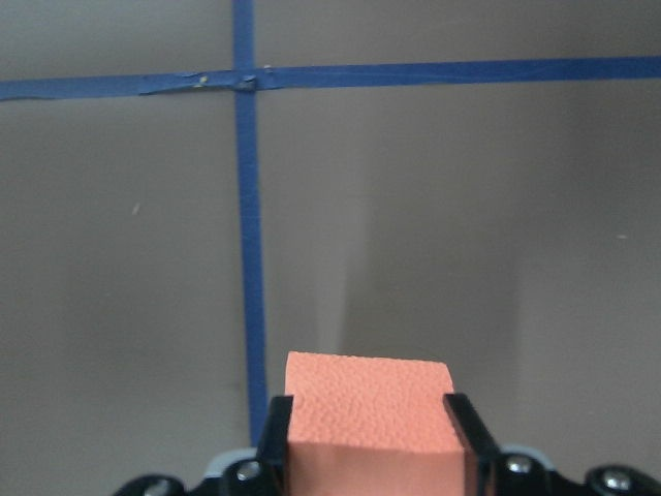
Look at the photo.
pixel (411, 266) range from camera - 0.231 m
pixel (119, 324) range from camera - 0.237 m
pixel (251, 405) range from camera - 0.238 m
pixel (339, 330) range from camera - 0.234 m
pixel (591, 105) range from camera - 0.223 m
